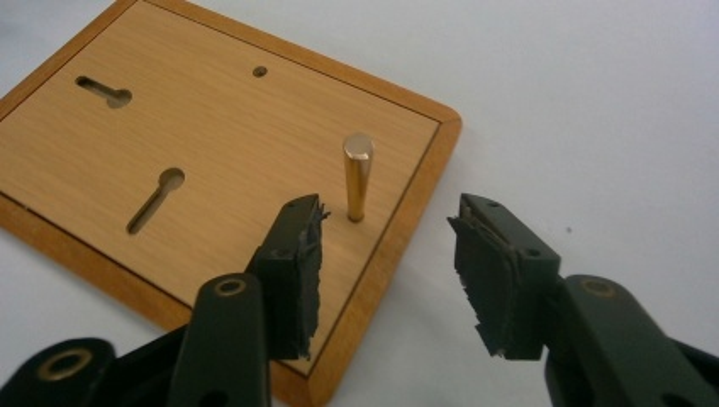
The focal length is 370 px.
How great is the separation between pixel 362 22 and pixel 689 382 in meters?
0.20

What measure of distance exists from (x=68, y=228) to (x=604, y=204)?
0.21 metres

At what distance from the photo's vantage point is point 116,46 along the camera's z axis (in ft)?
0.55

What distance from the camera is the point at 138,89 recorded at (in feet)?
0.52

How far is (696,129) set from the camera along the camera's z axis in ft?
0.57

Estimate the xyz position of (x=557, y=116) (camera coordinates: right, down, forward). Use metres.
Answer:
(0.095, -0.042, 0.175)

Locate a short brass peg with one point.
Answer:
(356, 177)

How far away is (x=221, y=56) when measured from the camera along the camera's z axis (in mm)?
166

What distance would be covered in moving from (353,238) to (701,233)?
0.474ft

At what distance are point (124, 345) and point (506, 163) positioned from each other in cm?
16.9

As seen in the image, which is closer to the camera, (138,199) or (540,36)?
(138,199)

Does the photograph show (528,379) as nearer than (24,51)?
Yes

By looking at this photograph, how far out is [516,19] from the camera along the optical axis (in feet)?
0.67

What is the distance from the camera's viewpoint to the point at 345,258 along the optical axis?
0.13 metres

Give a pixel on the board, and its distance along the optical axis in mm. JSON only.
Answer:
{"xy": [211, 144], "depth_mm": 150}

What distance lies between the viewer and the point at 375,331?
0.14 m

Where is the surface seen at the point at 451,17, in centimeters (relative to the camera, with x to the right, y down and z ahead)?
(5.1, -10.3, 20.3)

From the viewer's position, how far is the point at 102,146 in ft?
0.49
